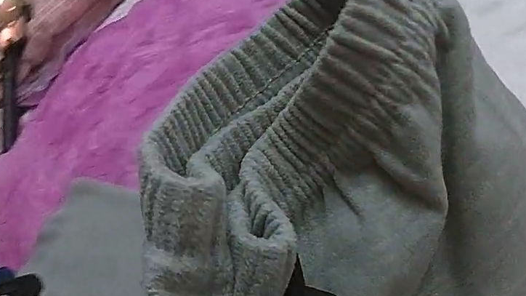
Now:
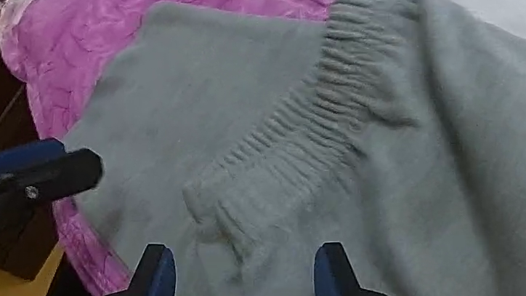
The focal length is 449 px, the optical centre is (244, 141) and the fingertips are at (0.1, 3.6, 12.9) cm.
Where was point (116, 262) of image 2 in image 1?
out of view
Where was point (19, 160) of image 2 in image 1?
out of view
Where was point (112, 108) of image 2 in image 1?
[50, 252]
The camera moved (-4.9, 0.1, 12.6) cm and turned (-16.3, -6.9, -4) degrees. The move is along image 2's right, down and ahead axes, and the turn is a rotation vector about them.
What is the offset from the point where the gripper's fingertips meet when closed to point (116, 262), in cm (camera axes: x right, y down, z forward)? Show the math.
In image 1: out of view, so can't triangulate
Depth by eye ≈ 22.5 cm
Right of the camera ≈ -6.8 cm
Down from the camera ≈ 6.5 cm
Offset = (right, down, depth) - fingertips = (-6.8, 6.5, 22.5) - (0.1, 3.6, 12.9) = (-6.9, 2.9, 9.6) cm
Between the fingers? no
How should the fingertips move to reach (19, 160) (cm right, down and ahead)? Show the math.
In image 1: out of view, so can't triangulate
Depth by eye ≈ 21.2 cm
Right of the camera ≈ -11.6 cm
Down from the camera ≈ 1.0 cm
Offset = (right, down, depth) - fingertips = (-11.6, 1.0, 21.2) - (0.1, 3.6, 12.9) = (-11.7, -2.6, 8.3) cm
Between the fingers? no
